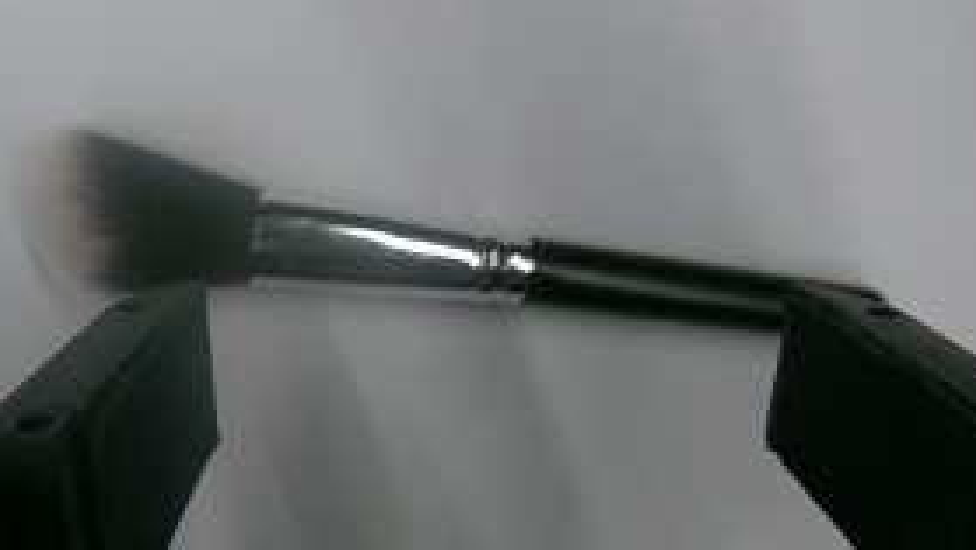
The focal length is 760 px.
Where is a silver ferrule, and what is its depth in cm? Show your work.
Position in the image: (320, 246)
Edge pixels: (252, 239), (534, 267)
Apparent size = √((534 - 252)² + (267 - 239)²) = 283 px
Real size ≈ 4.7 cm
Distance from the camera = focal length · real size / apparent size = 760 · 4.7 / 283 = 12.6 cm
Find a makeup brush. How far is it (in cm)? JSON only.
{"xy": [152, 222], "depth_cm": 11.2}
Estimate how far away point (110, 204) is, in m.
0.110
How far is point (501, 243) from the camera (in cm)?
13.0
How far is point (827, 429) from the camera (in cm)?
9.0
